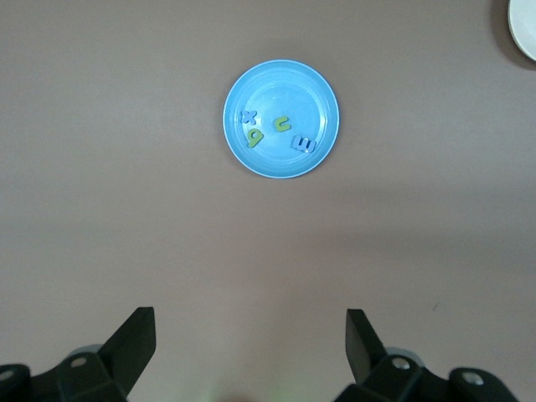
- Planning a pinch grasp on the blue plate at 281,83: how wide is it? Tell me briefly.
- I'd estimate 7.9 inches.
